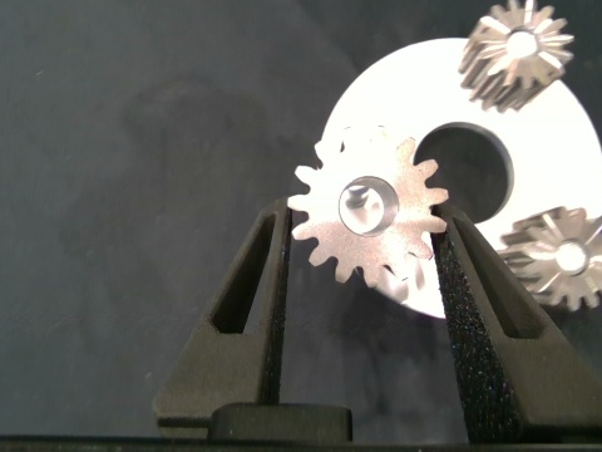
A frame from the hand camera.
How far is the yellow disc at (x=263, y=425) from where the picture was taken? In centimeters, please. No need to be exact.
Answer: not visible
What's the depth to the disc at (x=552, y=138)? In centimeters, please. No need to be exact.
Answer: about 19 cm
does pixel (x=356, y=160) sit further than 7 cm away from the lens
Reply YES or NO.
Answer: YES
